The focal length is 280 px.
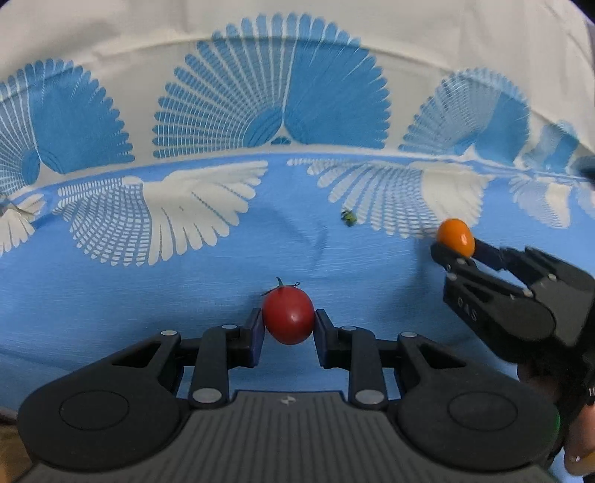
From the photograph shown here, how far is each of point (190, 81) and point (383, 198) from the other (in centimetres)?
23.1

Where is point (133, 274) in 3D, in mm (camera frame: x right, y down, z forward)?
(-138, 23, 215)

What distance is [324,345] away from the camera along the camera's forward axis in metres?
0.102

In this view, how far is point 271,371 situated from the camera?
0.595 feet

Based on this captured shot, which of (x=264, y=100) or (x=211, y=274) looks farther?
(x=264, y=100)

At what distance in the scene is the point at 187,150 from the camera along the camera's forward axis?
272mm

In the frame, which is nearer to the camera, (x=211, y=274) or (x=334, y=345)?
(x=334, y=345)

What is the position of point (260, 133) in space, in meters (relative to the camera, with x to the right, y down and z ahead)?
(-0.032, -0.125, 0.279)

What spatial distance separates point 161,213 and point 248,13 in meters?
0.212

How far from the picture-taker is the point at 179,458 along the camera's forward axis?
0.125 feet

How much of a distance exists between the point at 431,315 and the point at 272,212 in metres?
0.168

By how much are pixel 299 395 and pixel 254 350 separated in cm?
4.3

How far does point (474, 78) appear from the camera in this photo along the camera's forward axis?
25.4cm

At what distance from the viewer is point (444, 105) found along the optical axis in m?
0.282

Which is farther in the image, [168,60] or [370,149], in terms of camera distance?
[370,149]

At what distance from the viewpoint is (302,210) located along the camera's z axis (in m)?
0.253

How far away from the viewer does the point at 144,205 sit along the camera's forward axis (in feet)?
0.808

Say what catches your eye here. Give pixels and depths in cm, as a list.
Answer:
- red tomato (288, 315): 13.6 cm
- blue cloth (112, 297): 20.2 cm
